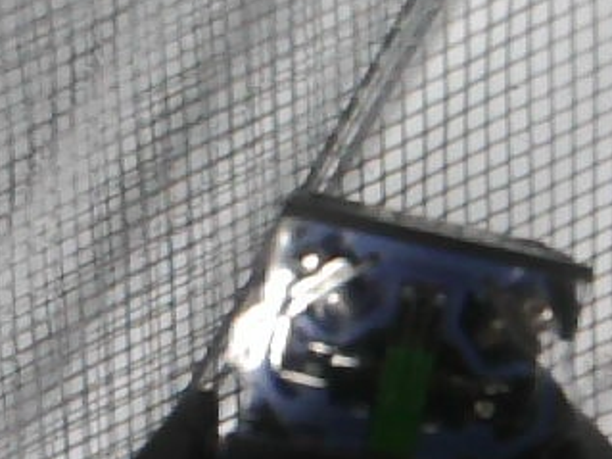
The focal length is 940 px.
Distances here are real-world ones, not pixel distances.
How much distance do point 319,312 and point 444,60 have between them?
13.6 cm

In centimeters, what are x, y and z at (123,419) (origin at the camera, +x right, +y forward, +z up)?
(-4.5, 23.8, -4.7)

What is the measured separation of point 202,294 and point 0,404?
0.056 meters

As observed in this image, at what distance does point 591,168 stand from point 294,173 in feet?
0.240

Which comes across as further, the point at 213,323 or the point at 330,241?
the point at 213,323

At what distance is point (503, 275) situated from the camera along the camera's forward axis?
0.106m

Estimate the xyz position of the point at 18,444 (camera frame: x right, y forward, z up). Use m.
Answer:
(-0.071, 0.240, -0.053)

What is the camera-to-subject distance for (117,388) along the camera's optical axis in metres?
0.238

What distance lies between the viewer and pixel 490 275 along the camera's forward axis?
10.6 cm

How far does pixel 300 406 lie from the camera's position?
0.108m

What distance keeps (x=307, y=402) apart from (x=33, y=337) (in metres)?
0.147

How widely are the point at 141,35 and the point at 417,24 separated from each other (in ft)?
0.220

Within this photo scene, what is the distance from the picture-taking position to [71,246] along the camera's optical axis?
0.776ft

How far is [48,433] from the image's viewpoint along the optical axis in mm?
239

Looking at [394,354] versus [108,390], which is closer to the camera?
[394,354]

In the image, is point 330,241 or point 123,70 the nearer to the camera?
point 330,241

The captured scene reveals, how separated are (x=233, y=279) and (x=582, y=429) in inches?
5.41

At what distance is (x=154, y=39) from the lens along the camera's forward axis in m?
0.234

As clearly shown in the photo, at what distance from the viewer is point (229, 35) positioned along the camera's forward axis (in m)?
0.234

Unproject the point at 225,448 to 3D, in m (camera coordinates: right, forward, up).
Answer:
(-0.009, 0.111, -0.026)

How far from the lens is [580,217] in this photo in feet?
0.745
